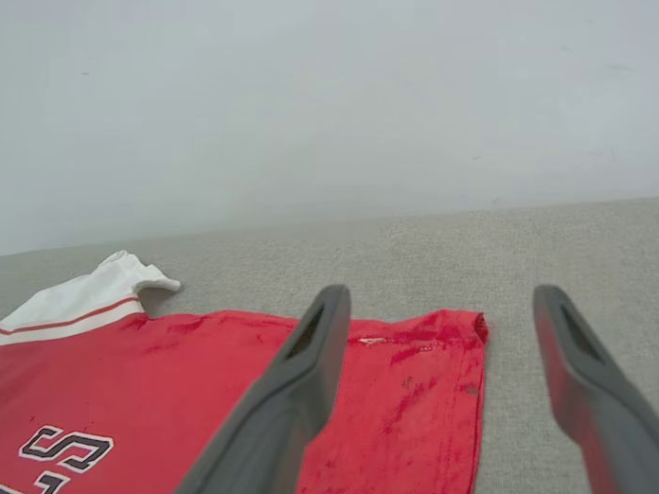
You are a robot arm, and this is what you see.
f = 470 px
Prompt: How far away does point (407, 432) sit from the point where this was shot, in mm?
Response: It's roughly 240 millimetres from the lens.

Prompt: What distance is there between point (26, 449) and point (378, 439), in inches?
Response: 9 inches or so.

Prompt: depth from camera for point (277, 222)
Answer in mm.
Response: 724 millimetres or so.

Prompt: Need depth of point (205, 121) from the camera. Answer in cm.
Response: Estimated at 66 centimetres.

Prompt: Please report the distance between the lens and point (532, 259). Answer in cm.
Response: 33 centimetres or so.

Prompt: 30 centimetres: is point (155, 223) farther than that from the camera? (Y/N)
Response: Y.

